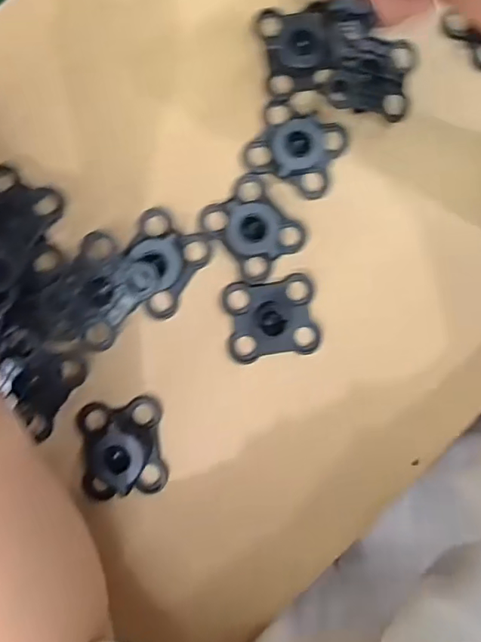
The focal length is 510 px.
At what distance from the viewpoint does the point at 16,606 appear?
0.264 m

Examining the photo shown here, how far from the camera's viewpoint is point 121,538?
0.363 m

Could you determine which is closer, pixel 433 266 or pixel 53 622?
pixel 53 622

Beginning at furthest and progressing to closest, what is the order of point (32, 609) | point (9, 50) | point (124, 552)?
1. point (124, 552)
2. point (9, 50)
3. point (32, 609)

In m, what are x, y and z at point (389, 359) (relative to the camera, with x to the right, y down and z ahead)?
(0.098, 0.023, 0.341)

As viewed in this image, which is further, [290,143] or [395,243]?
[395,243]

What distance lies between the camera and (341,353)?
0.340m

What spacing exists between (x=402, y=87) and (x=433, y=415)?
0.700ft

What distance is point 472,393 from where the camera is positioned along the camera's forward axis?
341 mm

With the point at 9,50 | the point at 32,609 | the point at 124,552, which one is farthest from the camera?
the point at 124,552

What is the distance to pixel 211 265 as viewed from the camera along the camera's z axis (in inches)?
12.92

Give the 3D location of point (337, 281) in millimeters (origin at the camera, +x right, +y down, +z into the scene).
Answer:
(64, -28, 333)

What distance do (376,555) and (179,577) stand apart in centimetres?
13.9

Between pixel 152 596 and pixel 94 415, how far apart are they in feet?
0.399

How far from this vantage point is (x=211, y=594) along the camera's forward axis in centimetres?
37.6

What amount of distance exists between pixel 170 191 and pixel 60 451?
0.578ft

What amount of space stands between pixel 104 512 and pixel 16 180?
21.6 cm

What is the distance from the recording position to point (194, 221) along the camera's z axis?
32.5cm

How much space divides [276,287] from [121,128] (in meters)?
0.146

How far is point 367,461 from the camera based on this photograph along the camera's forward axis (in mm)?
354

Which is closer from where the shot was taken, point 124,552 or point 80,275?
point 80,275

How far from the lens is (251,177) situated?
0.320 metres

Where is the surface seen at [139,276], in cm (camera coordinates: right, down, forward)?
(-6.0, -2.9, 31.1)
